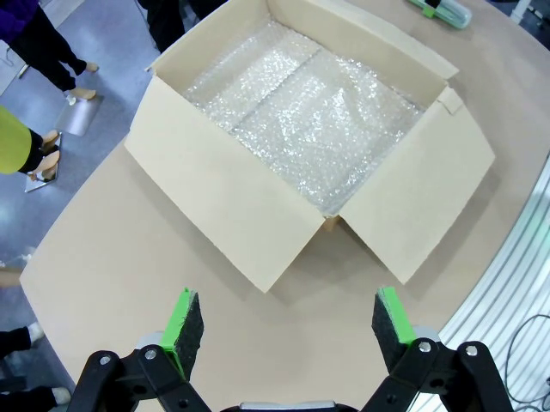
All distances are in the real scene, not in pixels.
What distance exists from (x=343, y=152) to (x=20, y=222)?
2.194 meters

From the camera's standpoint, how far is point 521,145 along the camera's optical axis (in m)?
0.415

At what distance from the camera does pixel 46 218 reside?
158.7 centimetres

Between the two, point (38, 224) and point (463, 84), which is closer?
point (463, 84)

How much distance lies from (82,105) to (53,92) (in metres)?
0.494

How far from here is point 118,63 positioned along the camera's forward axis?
1782 mm

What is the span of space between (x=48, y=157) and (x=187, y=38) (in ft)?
5.897

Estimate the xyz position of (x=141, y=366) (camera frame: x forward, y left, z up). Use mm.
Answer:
(88, 44, -51)

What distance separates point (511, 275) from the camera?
37.3 cm

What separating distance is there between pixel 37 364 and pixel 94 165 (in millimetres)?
1341

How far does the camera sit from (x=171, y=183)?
42.6 centimetres

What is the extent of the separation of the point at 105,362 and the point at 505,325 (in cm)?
50.5

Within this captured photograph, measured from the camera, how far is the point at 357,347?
1.270 feet

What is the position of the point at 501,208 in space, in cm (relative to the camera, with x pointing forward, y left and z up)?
(39.9, -35.6, 0.4)

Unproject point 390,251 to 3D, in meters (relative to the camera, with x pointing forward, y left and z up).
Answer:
(0.347, -0.136, -0.049)

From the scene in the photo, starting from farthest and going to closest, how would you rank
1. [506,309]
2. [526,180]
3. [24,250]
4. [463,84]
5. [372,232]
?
[24,250] > [463,84] > [526,180] > [506,309] > [372,232]

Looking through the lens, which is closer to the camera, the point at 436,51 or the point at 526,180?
the point at 526,180

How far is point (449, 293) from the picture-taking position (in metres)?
0.385

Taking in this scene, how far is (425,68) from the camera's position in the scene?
1.236 feet

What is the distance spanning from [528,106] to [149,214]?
0.719m

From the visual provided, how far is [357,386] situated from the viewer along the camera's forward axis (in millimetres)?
373

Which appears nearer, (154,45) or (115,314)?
(115,314)

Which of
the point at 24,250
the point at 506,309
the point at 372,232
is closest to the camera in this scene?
the point at 372,232
